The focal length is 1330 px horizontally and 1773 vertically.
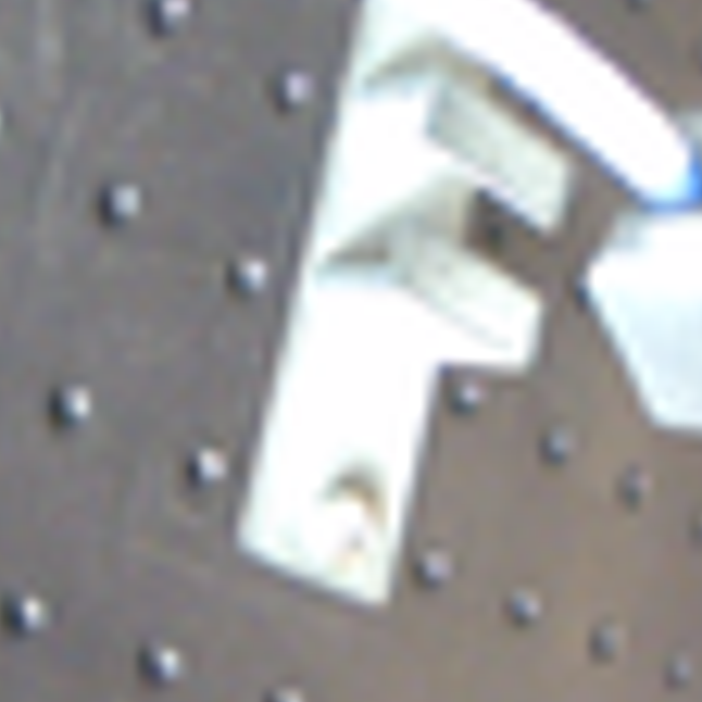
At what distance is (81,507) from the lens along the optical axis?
0.202m

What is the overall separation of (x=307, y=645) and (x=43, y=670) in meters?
0.048

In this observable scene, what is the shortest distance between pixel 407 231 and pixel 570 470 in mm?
74

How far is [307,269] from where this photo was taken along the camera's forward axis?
22.4 cm

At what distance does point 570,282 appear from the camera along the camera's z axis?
260 mm

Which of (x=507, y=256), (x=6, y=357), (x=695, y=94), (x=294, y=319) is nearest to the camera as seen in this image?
(x=6, y=357)

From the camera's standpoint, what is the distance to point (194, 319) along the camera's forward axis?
21.3cm

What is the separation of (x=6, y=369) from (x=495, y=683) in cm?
10.7

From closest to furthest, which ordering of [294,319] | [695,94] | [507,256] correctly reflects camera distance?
1. [294,319]
2. [507,256]
3. [695,94]

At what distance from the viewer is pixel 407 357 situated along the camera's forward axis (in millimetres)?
233

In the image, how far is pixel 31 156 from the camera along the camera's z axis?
7.72 inches

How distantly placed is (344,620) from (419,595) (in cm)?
1.7

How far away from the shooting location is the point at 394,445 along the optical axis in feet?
0.762

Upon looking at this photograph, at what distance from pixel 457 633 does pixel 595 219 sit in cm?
6.8

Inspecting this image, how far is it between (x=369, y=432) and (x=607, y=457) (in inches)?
2.45

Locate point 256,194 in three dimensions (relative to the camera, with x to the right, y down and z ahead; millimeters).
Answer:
(-15, -19, 219)

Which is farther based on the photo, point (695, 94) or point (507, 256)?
point (695, 94)

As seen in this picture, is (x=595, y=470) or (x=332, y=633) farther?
(x=595, y=470)

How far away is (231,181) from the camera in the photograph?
0.216 m

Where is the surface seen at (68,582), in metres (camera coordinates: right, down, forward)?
(-0.043, 0.027, 0.202)

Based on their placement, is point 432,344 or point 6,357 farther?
point 432,344

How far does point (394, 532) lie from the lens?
0.233 metres

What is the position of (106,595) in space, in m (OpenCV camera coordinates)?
(-0.038, 0.029, 0.205)
